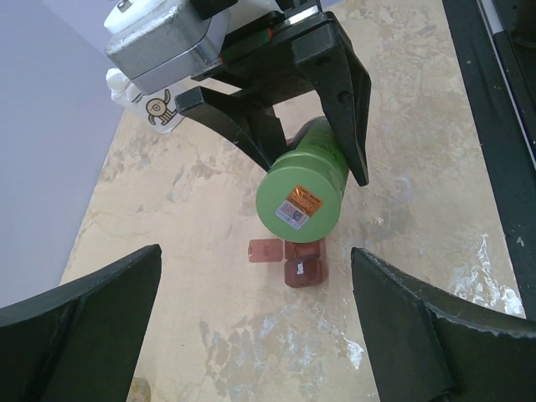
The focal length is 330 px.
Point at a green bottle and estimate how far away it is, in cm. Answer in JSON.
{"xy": [300, 193], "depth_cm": 18.2}
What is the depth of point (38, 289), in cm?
58.2
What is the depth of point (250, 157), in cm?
23.1
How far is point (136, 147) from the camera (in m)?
0.688
